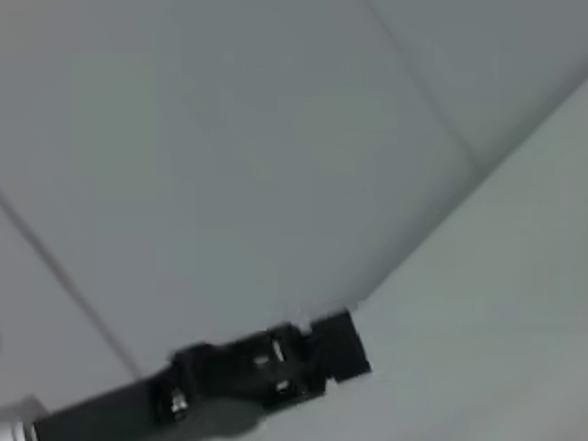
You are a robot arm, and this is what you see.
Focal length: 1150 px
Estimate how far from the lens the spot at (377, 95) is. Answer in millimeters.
1046 mm

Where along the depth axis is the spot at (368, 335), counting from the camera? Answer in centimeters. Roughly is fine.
92 cm

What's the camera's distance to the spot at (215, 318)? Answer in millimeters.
970 mm

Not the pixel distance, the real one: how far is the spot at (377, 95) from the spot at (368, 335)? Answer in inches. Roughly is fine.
9 in

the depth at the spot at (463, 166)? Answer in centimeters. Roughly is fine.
109 cm

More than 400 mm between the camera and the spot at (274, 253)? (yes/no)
yes

